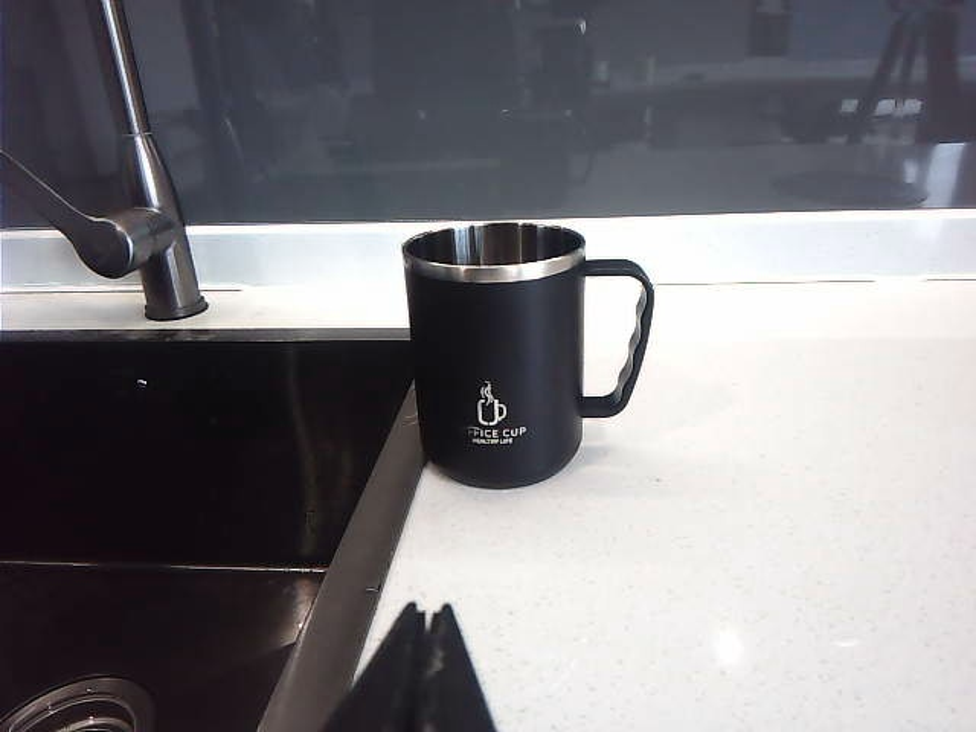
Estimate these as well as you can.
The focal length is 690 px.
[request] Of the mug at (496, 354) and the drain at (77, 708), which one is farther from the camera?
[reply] The drain.
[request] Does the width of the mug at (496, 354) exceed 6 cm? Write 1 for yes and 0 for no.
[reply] 1
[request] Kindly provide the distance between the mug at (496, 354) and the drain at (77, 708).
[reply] 40.1 cm.
